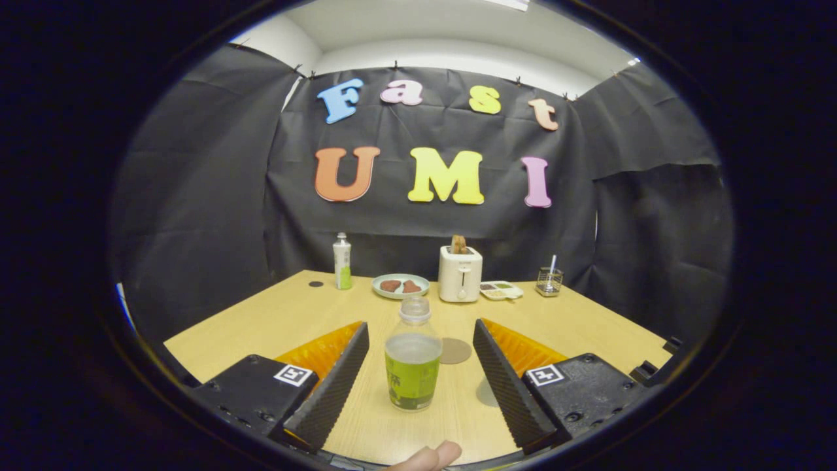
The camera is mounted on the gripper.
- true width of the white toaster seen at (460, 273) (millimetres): 127
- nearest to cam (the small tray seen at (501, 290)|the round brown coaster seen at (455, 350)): round brown coaster
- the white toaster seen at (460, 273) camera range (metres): 0.610
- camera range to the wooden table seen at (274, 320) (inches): 14.0
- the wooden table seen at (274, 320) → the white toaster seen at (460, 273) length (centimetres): 52.6
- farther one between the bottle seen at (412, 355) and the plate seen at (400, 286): plate
